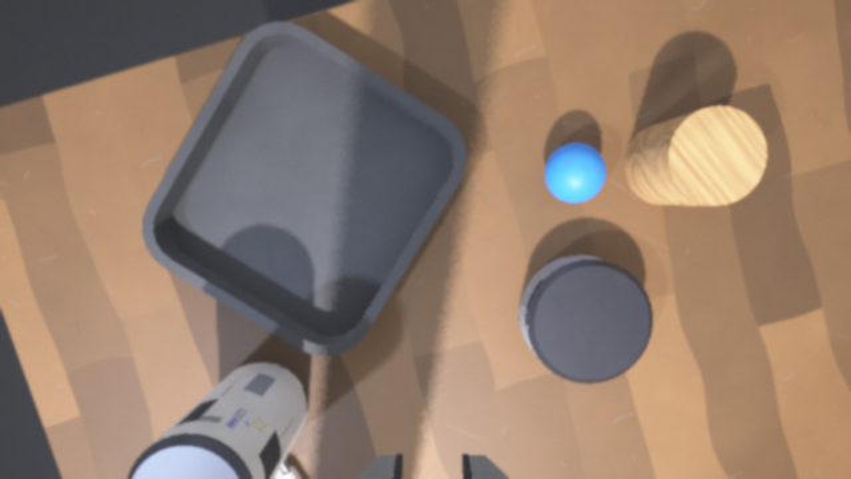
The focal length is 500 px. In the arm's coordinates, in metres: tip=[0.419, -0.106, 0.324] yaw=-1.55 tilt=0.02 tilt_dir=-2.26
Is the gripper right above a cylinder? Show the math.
Cylinder: pixel (697, 159)
Going straight down, the gripper lands at: (426, 301)
Offset right in the image ~ 0.159 m
Offset up in the image ~ 0.097 m
Image right, in the arm's axes = (cos(yaw), sin(yaw)) = (cos(-1.55), sin(-1.55)) = (0.021, -1.000)
Image up, in the arm's axes = (-sin(yaw), cos(yaw)) = (1.000, 0.021)
Move = offset right * image right + offset up * image up = 0.159 * (0.021, -1.000) + 0.097 * (1.000, 0.021) = (0.100, -0.157) m
Goal = tip + move = (0.419, -0.106) + (0.100, -0.157) = (0.519, -0.263) m
Length of the move = sqrt(0.100**2 + (-0.157)**2) = 0.186 m
Lined up (within 0.02 m)? 0.186 >= 0.02, so no
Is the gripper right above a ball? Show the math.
Ball: pixel (575, 172)
Going straight down, the gripper lands at: (426, 301)
Offset right in the image ~ 0.095 m
Offset up in the image ~ 0.091 m
Image right, in the arm's axes = (cos(yaw), sin(yaw)) = (cos(-1.55), sin(-1.55)) = (0.021, -1.000)
Image up, in the arm's axes = (-sin(yaw), cos(yaw)) = (1.000, 0.021)
Move = offset right * image right + offset up * image up = 0.095 * (0.021, -1.000) + 0.091 * (1.000, 0.021) = (0.093, -0.093) m
Goal = tip + move = (0.419, -0.106) + (0.093, -0.093) = (0.512, -0.199) m
Length of the move = sqrt(0.093**2 + (-0.093)**2) = 0.132 m
Lined up (within 0.02 m)? 0.132 >= 0.02, so no
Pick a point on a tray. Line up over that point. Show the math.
Tray: pixel (303, 189)
Going straight down, the gripper lands at: (426, 301)
Offset right in the image ~ -0.087 m
Offset up in the image ~ 0.082 m
Image right, in the arm's axes = (cos(yaw), sin(yaw)) = (cos(-1.55), sin(-1.55)) = (0.021, -1.000)
Image up, in the arm's axes = (-sin(yaw), cos(yaw)) = (1.000, 0.021)
Move = offset right * image right + offset up * image up = -0.087 * (0.021, -1.000) + 0.082 * (1.000, 0.021) = (0.080, 0.089) m
Goal = tip + move = (0.419, -0.106) + (0.080, 0.089) = (0.499, -0.017) m
Length of the move = sqrt(0.080**2 + 0.089**2) = 0.120 m
Already lined up (within 0.02 m)? 0.120 >= 0.02, so no
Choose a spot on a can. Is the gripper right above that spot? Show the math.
Can: pixel (585, 318)
Going straight down, the gripper lands at: (426, 301)
Offset right in the image ~ 0.105 m
Offset up in the image ~ -0.005 m
Image right, in the arm's axes = (cos(yaw), sin(yaw)) = (cos(-1.55), sin(-1.55)) = (0.021, -1.000)
Image up, in the arm's axes = (-sin(yaw), cos(yaw)) = (1.000, 0.021)
Move = offset right * image right + offset up * image up = 0.105 * (0.021, -1.000) + (-0.005) * (1.000, 0.021) = (-0.003, -0.105) m
Goal = tip + move = (0.419, -0.106) + (-0.003, -0.105) = (0.416, -0.211) m
Length of the move = sqrt((-0.003)**2 + (-0.105)**2) = 0.105 m
Lined up (within 0.02 m)? 0.105 >= 0.02, so no
